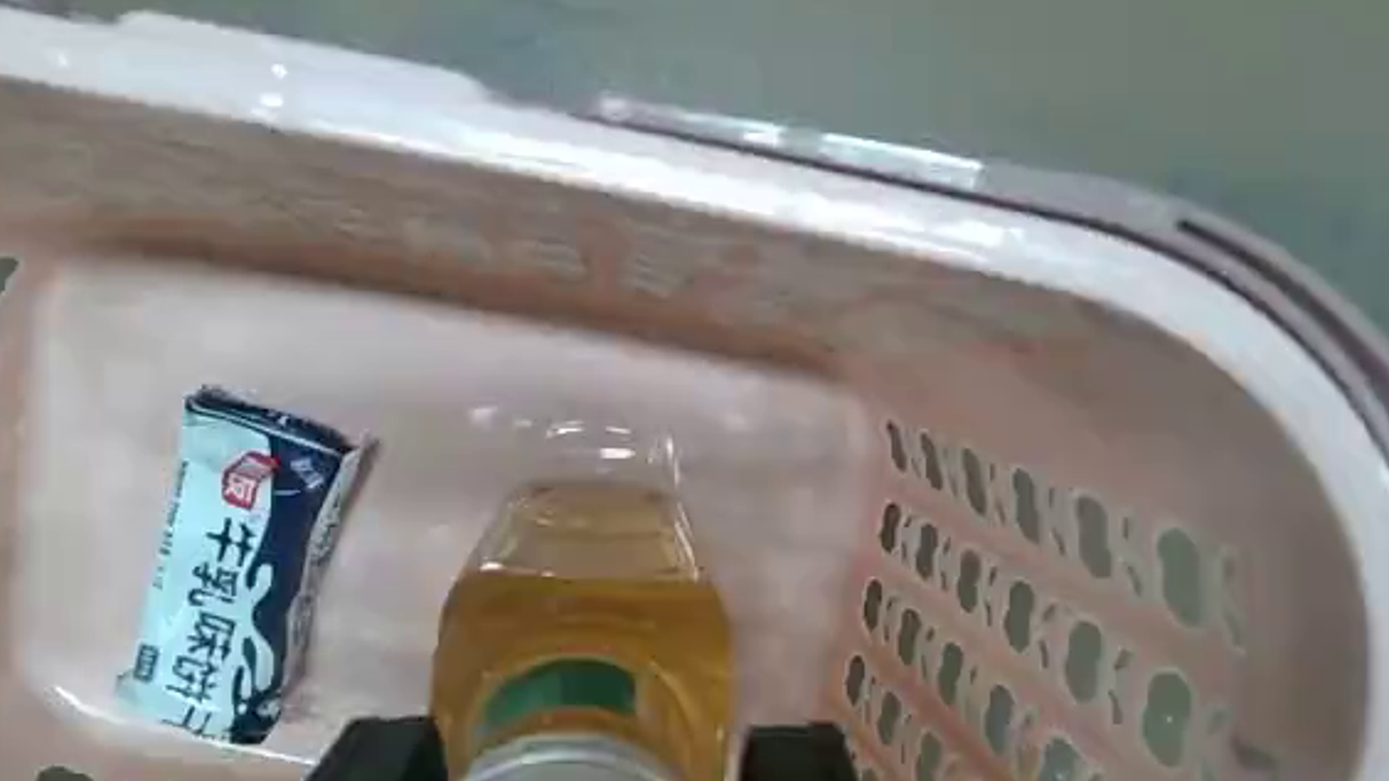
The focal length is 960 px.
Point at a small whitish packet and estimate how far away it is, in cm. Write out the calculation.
Position in the image: (264, 484)
Opposite edges: (183, 727), (280, 411)
Apparent size = √((280 − 183)² + (727 − 411)²) = 331 px
Actual size ≈ 8.9 cm
Distance = focal length × actual size ÷ apparent size = 960 × 8.9 ÷ 331 = 25.8 cm
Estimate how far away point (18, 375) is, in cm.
25.3
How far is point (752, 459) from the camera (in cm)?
27.4
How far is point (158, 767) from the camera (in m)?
0.27
